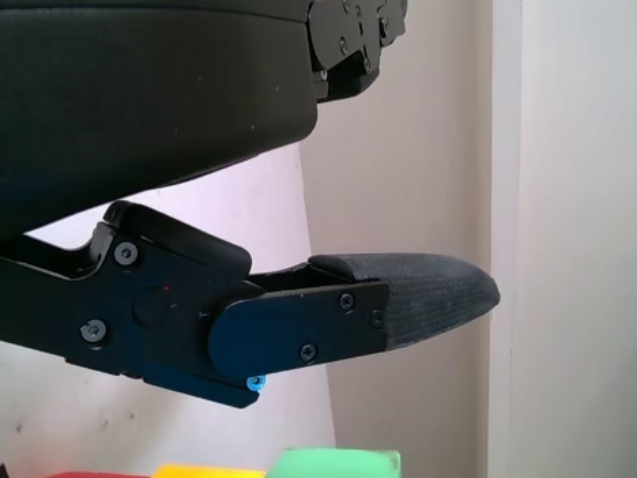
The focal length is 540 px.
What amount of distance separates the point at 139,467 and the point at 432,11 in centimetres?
44.1

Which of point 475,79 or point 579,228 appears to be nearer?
point 475,79

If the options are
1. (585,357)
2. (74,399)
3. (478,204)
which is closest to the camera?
(74,399)

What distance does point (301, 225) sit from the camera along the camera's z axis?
54.3cm

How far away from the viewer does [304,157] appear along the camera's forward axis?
0.542 metres

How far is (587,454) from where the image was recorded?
82.1cm

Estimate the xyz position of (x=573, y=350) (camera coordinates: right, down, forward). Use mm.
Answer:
(347, 153, 755)

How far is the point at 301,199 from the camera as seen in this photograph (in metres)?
0.545

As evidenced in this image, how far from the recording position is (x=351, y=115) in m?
0.528

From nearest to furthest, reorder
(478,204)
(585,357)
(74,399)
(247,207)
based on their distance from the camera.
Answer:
1. (74,399)
2. (247,207)
3. (478,204)
4. (585,357)

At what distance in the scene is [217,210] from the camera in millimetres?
346

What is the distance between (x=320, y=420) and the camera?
0.588m

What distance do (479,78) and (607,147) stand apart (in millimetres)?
241

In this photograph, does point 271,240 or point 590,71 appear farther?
point 590,71

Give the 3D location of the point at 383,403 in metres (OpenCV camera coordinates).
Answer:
(0.075, 0.194, 0.633)

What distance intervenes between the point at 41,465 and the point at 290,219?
1.128 feet

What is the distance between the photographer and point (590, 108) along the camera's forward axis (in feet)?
2.089

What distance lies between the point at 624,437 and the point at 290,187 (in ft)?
2.139

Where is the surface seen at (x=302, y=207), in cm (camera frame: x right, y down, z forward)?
(-1.7, -3.2, 54.5)

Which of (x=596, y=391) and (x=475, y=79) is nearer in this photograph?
(x=475, y=79)

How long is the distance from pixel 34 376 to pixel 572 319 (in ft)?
2.320

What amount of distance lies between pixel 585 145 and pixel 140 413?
1.956 feet

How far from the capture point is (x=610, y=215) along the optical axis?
0.684m
